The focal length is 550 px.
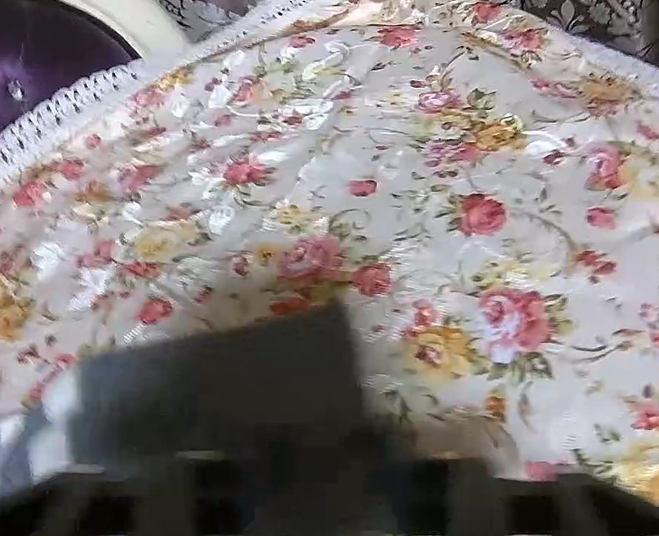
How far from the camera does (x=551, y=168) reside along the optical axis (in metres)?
0.235

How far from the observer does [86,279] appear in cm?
24.2

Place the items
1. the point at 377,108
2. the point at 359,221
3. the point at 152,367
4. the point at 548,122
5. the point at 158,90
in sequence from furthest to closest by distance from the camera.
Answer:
the point at 158,90, the point at 377,108, the point at 548,122, the point at 359,221, the point at 152,367

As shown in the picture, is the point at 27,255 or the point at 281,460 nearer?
the point at 281,460

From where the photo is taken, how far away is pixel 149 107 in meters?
0.359

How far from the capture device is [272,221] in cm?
24.2

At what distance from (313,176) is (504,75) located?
0.423 feet

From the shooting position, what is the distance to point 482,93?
0.286 metres

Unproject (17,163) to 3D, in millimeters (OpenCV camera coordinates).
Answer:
(-228, -80, 357)

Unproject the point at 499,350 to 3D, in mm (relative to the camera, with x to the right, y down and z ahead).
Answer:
(56, 27, 176)

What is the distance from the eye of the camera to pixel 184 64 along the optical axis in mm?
384

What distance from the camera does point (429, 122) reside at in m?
0.277

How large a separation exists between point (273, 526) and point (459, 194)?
0.156 metres

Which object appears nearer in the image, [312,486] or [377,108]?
[312,486]

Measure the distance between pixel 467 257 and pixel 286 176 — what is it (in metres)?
0.101

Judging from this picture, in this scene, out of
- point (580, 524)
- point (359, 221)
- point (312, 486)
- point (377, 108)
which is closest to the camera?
point (580, 524)

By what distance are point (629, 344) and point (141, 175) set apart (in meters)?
0.259

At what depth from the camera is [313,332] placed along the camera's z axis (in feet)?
0.616

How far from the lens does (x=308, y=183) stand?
25.7 cm

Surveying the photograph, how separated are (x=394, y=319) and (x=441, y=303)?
0.059 ft

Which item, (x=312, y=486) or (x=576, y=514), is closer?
(x=576, y=514)

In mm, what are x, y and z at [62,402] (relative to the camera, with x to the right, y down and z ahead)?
(-98, 48, 183)

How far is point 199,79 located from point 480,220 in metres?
0.237
